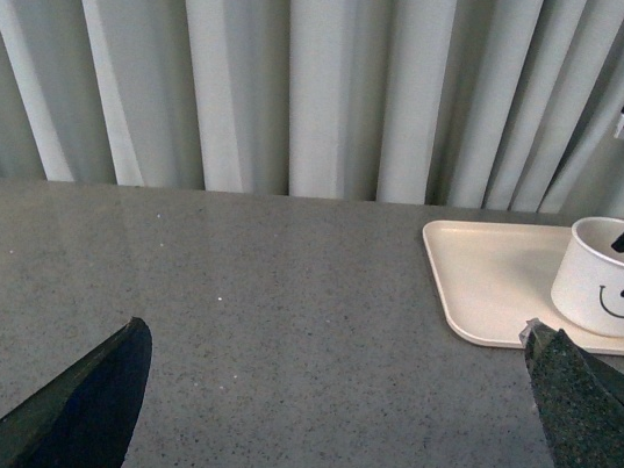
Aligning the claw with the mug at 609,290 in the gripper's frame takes 27 cm right and 17 cm down.
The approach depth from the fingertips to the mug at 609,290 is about 25 cm.
